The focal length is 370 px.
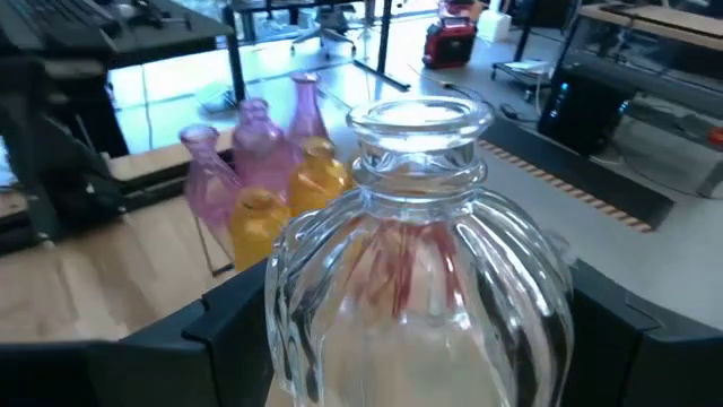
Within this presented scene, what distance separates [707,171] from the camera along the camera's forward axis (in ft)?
8.571

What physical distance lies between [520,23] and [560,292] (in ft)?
16.277

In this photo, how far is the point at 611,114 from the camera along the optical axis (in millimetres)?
2468

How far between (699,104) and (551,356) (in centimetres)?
320.2

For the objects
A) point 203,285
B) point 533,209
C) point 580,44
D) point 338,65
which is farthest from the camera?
point 338,65

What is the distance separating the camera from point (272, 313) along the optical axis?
0.255 ft

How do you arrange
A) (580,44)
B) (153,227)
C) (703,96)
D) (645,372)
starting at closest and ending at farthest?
(645,372)
(153,227)
(703,96)
(580,44)

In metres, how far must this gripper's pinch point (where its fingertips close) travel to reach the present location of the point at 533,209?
2.256

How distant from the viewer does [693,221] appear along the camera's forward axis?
2.211m

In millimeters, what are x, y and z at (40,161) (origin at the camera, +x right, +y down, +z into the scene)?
(-455, -61, 502)

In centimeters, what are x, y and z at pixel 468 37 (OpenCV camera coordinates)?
(101.6, -170.4, 372.0)

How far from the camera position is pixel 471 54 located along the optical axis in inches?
163.30

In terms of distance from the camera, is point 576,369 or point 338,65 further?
point 338,65

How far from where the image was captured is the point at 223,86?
2.970 m

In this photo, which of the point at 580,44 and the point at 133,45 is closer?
the point at 133,45

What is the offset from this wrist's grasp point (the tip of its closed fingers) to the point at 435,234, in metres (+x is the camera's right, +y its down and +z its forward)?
(0.001, -0.013, -0.044)

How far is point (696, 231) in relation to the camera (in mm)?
2140

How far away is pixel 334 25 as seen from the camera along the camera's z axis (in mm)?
3749

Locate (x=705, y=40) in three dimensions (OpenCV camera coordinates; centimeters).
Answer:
(192.9, -94.4, 208.4)

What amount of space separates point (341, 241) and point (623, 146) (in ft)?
11.115

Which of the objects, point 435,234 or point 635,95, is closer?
point 435,234

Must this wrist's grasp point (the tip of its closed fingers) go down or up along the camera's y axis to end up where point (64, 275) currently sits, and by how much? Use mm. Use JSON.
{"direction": "down", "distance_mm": 84}

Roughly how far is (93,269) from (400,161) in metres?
0.637

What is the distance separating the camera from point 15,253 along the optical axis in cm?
55.1

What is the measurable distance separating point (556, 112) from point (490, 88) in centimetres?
85.1

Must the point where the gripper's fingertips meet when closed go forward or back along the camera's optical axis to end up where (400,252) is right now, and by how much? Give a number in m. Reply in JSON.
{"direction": "back", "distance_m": 0.044}

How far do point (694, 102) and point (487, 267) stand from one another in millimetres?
3205
